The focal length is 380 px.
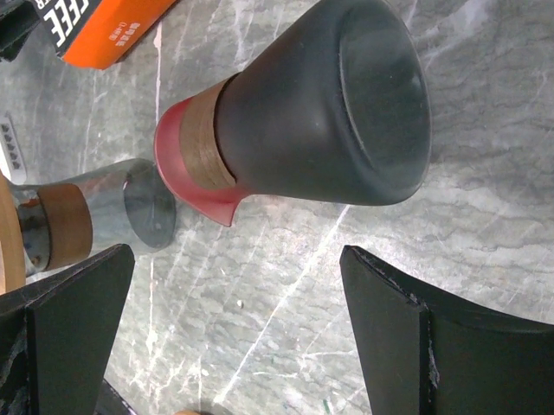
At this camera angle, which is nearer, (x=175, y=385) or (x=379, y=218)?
(x=379, y=218)

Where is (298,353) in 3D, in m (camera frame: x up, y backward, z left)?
(-0.104, -0.271, -0.015)

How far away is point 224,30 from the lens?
0.262m

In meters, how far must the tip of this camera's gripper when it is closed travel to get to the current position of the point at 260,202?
0.122

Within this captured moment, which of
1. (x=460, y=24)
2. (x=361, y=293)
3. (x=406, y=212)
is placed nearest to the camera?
(x=361, y=293)

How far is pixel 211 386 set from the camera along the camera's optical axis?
34.1 centimetres

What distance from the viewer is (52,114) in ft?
1.467

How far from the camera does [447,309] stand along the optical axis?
8.3 cm

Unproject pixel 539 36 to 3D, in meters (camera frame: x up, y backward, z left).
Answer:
(0.071, -0.163, -0.109)

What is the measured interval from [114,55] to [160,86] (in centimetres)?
5.1

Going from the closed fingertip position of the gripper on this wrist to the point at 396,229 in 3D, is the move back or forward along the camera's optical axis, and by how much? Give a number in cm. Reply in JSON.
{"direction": "forward", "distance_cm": 6.5}

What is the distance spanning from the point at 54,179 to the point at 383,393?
498 mm

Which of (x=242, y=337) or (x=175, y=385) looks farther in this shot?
(x=175, y=385)

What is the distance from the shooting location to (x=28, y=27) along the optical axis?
0.371 metres

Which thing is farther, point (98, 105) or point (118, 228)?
point (98, 105)

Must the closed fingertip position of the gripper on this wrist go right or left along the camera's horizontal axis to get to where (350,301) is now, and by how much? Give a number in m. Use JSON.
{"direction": "right", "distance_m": 0.043}

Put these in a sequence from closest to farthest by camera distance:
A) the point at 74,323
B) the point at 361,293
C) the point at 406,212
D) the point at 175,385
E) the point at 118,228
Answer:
the point at 74,323, the point at 361,293, the point at 406,212, the point at 118,228, the point at 175,385

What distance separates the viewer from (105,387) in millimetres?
480

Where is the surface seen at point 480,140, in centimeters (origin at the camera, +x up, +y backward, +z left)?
(3.1, -18.2, -9.5)

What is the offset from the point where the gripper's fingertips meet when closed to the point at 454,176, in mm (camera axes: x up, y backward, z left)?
(33, -43, -103)

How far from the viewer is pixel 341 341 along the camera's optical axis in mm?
247

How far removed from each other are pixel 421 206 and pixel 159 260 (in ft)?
0.819

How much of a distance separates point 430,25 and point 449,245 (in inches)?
4.32

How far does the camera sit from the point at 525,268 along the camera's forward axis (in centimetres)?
18.0

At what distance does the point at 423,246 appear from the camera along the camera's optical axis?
8.12 inches

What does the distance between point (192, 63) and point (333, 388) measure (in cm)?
25.8

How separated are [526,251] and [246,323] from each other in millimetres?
197
